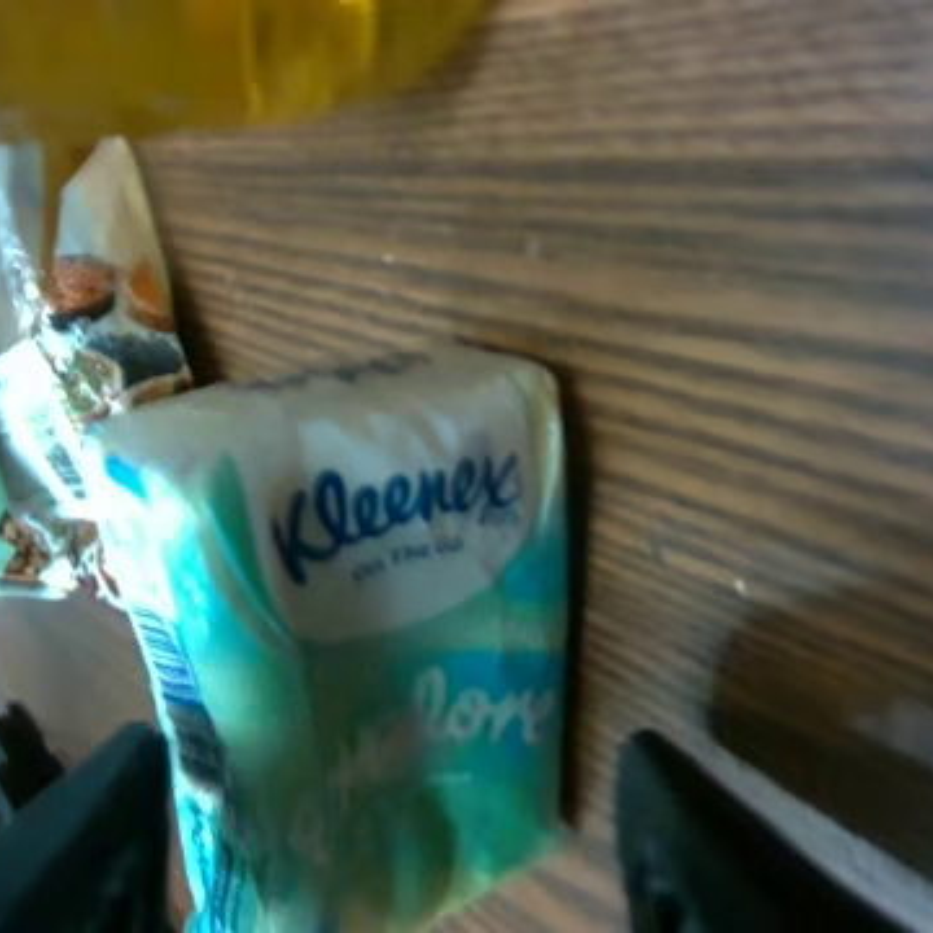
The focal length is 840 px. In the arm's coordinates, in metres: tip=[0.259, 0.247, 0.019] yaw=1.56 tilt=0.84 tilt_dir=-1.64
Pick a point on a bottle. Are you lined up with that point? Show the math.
Bottle: pixel (143, 86)
Spot straight below the gripper: (413, 771)
Error right in the picture ≈ -0.037 m
Error up in the picture ≈ 0.071 m
Picture right, in the arm's axes = (cos(yaw), sin(yaw)) = (cos(1.56), sin(1.56)) = (0.011, 1.000)
Picture up, in the arm's axes = (-sin(yaw), cos(yaw)) = (-1.000, 0.011)
Move = error right × picture right + error up × picture up = -0.037 × (0.011, 1.000) + 0.071 × (-1.000, 0.011) = (-0.071, -0.036) m
Target = tip + move = (0.259, 0.247) + (-0.071, -0.036) = (0.188, 0.211) m
Distance to move = √((-0.071)² + (-0.036)²) = 0.080 m
Lined up (within 0.02 m)? 0.080 ≥ 0.02, so no
